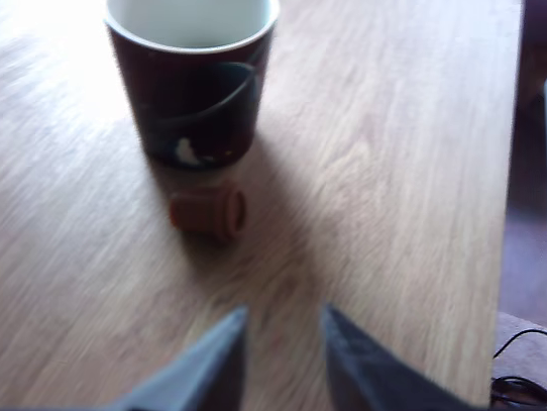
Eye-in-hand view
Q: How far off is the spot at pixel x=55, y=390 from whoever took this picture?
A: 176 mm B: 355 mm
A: A: 176 mm
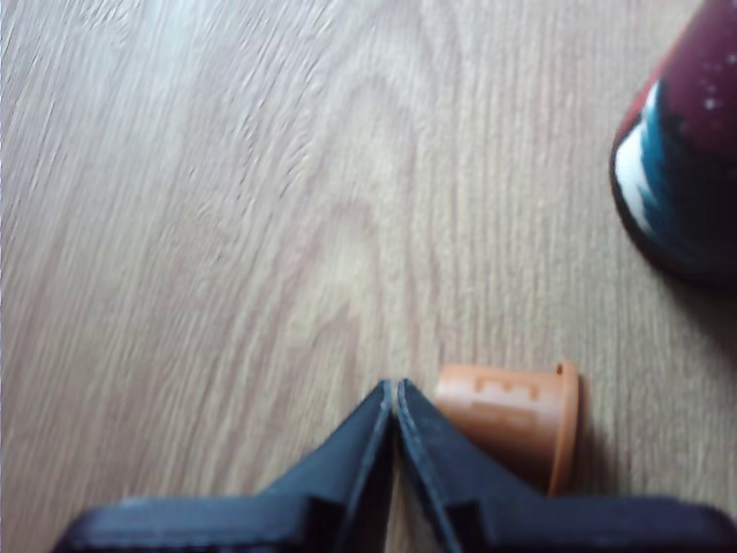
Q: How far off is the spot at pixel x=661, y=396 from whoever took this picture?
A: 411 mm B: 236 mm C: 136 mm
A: C: 136 mm
